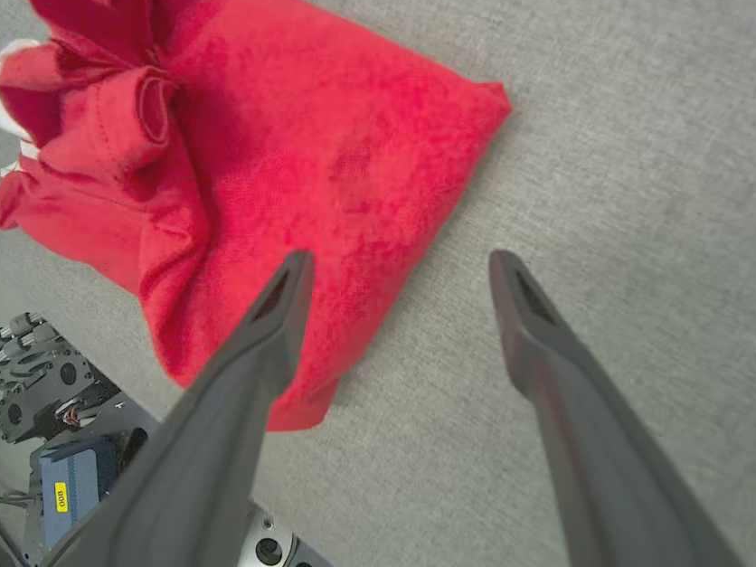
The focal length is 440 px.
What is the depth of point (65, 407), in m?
0.507
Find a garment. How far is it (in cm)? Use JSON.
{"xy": [248, 134], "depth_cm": 16.3}
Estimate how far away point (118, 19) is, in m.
0.152
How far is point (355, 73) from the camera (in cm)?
15.2
